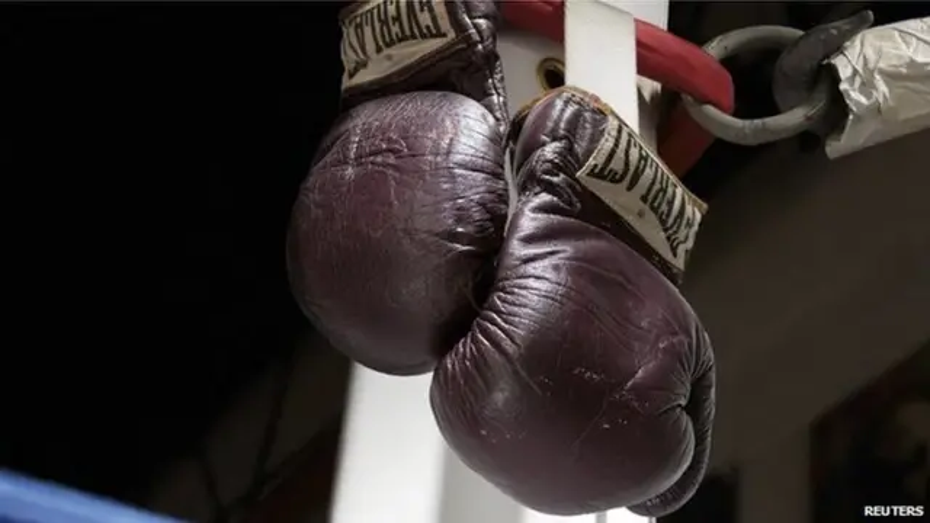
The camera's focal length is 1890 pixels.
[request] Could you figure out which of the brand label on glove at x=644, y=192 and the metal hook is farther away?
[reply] The more distant is the metal hook.
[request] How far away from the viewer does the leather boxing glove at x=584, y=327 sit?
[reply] The leather boxing glove at x=584, y=327 sits about 1.12 metres away.
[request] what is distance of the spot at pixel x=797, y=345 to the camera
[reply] The spot at pixel x=797, y=345 sits about 1.56 metres away.
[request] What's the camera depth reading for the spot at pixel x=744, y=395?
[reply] The spot at pixel x=744, y=395 sits about 1.56 metres away.
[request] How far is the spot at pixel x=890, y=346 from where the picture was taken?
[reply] Depth: 1.54 metres.
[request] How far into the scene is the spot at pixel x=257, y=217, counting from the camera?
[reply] It's 1.54 metres away.
